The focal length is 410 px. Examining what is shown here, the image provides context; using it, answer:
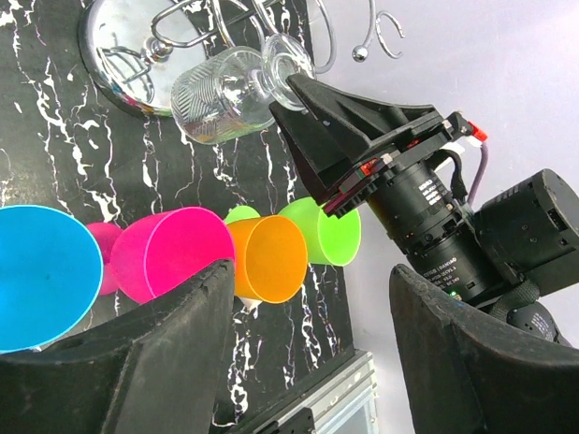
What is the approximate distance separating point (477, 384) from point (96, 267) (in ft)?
0.834

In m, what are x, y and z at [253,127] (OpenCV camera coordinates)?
(-0.029, -0.074, 0.339)

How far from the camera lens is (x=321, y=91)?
292mm

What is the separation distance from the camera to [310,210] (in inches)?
17.73

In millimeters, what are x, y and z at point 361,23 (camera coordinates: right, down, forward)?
(121, -322, 670)

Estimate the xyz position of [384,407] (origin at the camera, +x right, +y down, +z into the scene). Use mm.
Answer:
(189, 375, 776)

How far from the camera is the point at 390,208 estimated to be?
11.71 inches

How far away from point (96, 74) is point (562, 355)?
0.469 meters

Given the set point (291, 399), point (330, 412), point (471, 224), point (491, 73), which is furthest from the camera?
point (330, 412)

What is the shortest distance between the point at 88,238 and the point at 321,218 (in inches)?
9.38

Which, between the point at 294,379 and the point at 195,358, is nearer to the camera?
the point at 195,358

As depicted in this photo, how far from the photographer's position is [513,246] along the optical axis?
25.9 cm

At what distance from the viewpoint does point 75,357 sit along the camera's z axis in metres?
0.065

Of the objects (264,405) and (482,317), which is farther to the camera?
(264,405)

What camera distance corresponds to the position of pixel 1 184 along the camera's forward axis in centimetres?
37.1

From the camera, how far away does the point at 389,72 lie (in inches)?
25.38

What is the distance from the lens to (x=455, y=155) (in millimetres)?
337

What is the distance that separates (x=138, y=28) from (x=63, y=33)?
0.244ft

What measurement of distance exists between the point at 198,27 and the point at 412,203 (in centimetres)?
39.9

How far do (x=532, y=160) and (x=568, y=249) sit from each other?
0.342 metres

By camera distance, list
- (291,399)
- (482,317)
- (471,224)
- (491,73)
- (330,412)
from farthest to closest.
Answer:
1. (330,412)
2. (291,399)
3. (491,73)
4. (471,224)
5. (482,317)

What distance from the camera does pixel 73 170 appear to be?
1.362 ft

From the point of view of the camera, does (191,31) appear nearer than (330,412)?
Yes
